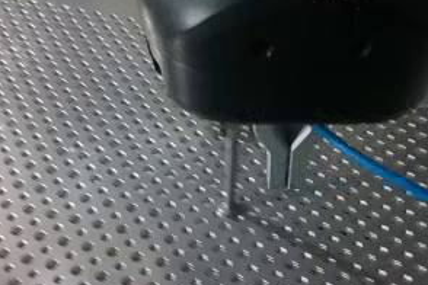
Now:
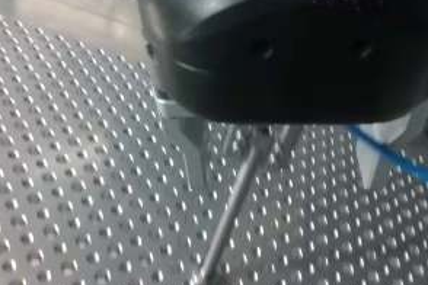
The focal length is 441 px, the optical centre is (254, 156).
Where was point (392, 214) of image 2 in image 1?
[404, 138]
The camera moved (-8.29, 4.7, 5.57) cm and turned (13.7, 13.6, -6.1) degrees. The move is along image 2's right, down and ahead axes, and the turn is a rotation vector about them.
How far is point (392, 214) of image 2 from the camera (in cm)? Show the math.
Match in image 1: (404, 138)
Lens distortion: small
With the camera's turn undone = (404, 138) rotated by (-13.7, -13.6, 6.1) degrees = (291, 253)
Parallax in x = 291 - 392 = -101 px
Pixels from centre = 291 - 254 = 37 px
Depth = (focal length * move right - pixels from centre * move ahead) / parallax = (441 * (-8.29) - 37 * 5.57) / (-101) = (-3655.89 - 206.09) / (-101) = -3861.98 / (-101) = 38.2 cm
